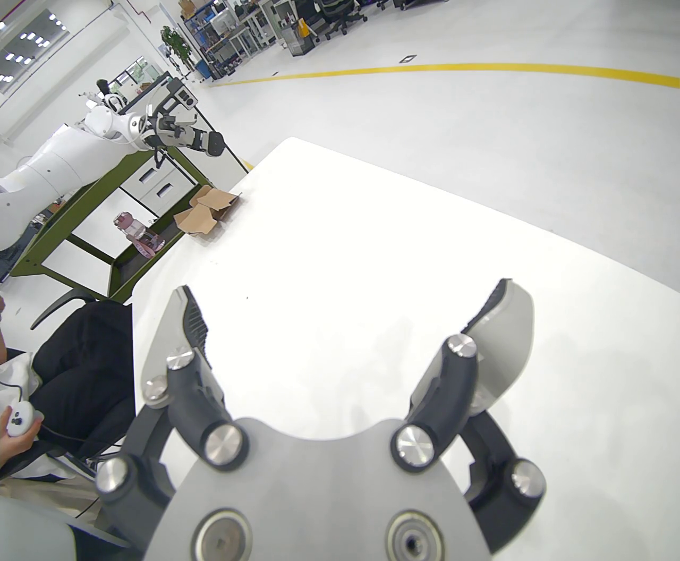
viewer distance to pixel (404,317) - 29.1 cm
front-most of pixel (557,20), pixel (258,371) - pixel (258,371)
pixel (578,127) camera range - 105.4 cm
